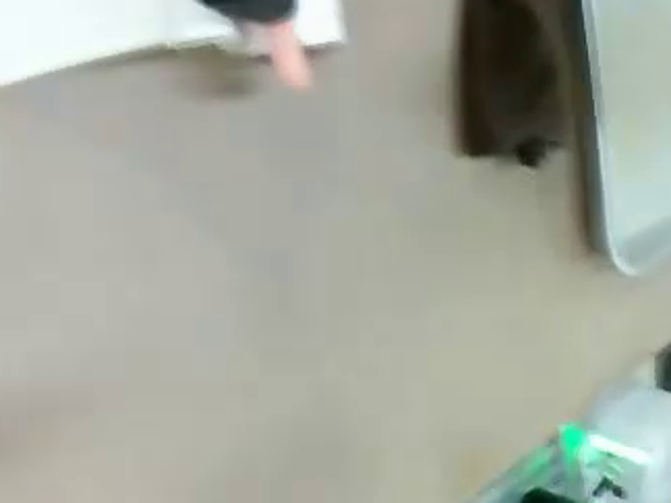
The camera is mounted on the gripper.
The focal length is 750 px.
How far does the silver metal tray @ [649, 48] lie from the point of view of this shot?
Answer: Roughly 65.9 centimetres.
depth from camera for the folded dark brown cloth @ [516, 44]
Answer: The folded dark brown cloth @ [516, 44] sits about 49.6 centimetres away.
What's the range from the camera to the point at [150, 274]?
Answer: Depth: 35.4 centimetres.
